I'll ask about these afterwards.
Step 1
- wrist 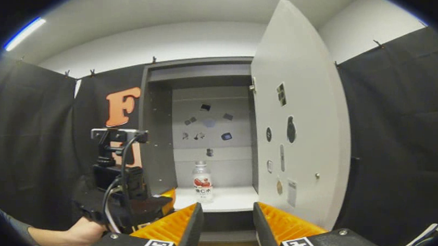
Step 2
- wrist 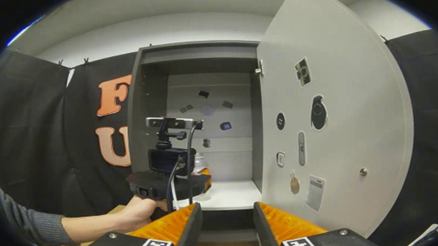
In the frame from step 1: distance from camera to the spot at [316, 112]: 17.2cm
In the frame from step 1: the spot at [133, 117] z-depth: 106.5cm
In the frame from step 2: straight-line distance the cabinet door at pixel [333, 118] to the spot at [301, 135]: 8.4cm
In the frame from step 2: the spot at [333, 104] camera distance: 15.2cm
